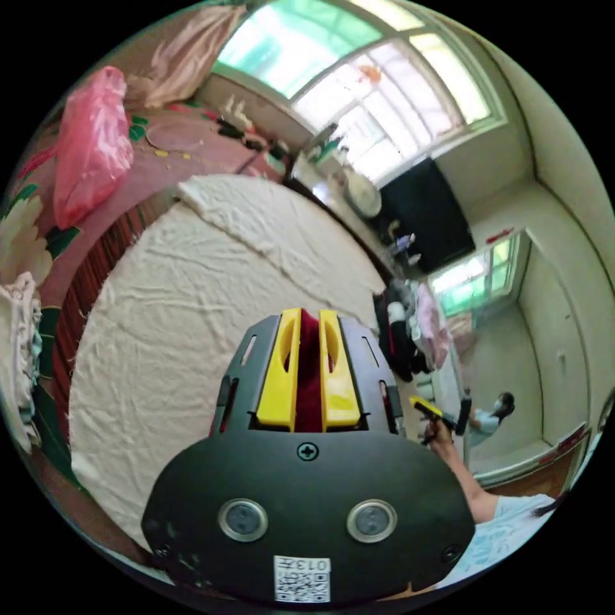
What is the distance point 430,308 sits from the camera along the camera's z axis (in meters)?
0.647

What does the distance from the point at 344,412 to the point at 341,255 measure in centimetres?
79.1

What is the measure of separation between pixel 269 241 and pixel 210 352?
1.111 ft

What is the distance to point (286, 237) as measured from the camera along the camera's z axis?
0.544 meters

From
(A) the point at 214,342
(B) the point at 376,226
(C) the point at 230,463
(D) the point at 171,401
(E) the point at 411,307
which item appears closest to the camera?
(C) the point at 230,463

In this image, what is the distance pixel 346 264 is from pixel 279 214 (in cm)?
37.8

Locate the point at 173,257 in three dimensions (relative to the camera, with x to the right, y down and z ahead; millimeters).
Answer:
(-261, -102, 273)

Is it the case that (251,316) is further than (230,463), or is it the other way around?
(251,316)

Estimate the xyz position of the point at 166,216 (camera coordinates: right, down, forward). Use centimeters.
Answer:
(-30.5, -20.1, 27.6)

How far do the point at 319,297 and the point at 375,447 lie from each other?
1.695 feet

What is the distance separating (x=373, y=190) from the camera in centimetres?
122.2

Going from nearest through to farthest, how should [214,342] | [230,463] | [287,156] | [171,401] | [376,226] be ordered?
[230,463], [171,401], [214,342], [287,156], [376,226]

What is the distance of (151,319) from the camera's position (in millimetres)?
219

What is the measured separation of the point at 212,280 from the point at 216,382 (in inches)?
7.53

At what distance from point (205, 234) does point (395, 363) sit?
31.67 inches

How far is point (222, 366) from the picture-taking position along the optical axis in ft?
0.926

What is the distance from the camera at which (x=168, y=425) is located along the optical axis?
0.181 m

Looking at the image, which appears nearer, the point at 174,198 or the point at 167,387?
the point at 167,387

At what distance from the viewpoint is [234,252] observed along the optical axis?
38.1 centimetres

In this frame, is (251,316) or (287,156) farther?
(287,156)

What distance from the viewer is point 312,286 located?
0.548 m

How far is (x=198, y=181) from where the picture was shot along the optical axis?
354 mm

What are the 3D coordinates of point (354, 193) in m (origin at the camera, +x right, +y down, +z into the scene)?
(0.323, -0.872, 1.147)
